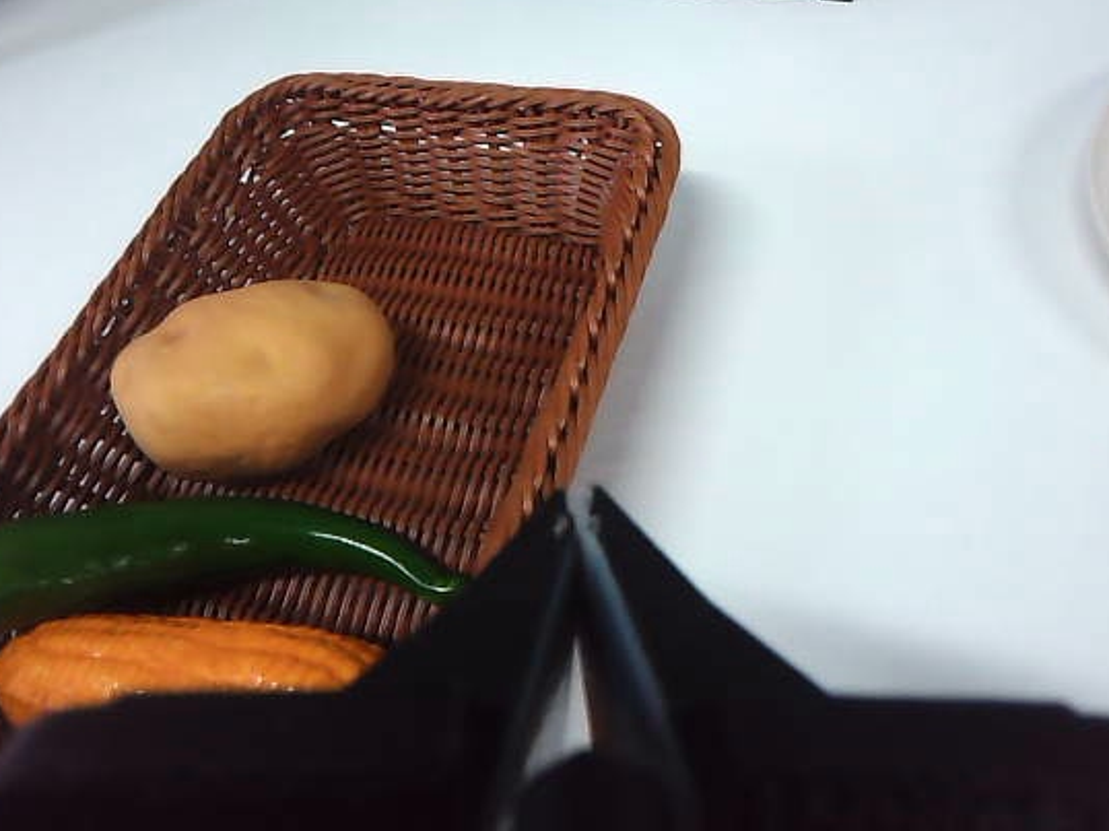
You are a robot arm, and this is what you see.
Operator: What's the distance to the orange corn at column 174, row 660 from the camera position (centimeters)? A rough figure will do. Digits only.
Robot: 25
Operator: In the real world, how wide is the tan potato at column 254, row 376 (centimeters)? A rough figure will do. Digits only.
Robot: 6
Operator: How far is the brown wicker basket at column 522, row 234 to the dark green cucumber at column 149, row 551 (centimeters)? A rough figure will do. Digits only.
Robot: 19
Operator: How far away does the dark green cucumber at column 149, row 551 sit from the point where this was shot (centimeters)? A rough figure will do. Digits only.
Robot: 28
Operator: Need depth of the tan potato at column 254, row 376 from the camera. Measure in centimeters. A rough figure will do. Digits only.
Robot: 30
